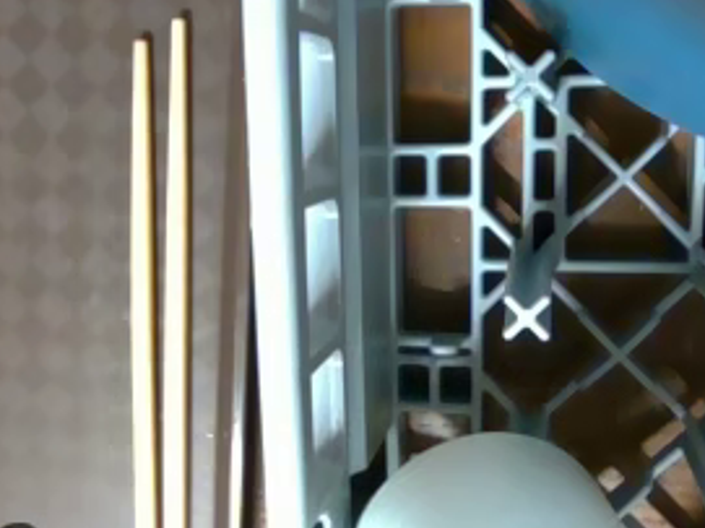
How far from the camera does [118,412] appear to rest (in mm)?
313

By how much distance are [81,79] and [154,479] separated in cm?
14.4

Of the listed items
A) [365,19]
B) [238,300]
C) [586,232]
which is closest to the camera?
[365,19]

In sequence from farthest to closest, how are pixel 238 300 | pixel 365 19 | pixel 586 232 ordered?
pixel 238 300, pixel 586 232, pixel 365 19

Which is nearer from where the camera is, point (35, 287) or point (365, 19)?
point (365, 19)

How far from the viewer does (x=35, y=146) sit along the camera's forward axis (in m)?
0.30

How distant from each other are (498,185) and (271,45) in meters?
0.11

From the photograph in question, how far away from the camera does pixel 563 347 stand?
0.27 metres

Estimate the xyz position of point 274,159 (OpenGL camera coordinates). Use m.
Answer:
(-0.016, 0.022, -0.184)

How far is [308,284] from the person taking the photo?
7.86 inches

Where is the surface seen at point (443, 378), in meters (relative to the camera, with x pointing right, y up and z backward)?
(0.030, -0.037, -0.273)

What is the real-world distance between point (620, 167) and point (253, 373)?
0.468 feet

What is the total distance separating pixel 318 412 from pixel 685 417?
123 mm

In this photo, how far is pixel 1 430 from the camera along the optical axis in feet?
1.07

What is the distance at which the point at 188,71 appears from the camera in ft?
0.93

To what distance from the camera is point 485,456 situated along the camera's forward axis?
0.22 meters

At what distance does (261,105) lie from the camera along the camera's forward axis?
18.2 centimetres

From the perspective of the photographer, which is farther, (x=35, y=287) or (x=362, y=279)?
(x=35, y=287)

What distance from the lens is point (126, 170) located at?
29.6 centimetres

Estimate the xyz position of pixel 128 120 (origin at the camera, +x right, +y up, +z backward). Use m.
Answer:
(-0.076, 0.049, -0.293)

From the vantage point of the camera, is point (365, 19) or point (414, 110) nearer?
point (365, 19)

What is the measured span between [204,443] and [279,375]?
127 millimetres

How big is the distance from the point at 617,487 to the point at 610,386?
3.4 centimetres
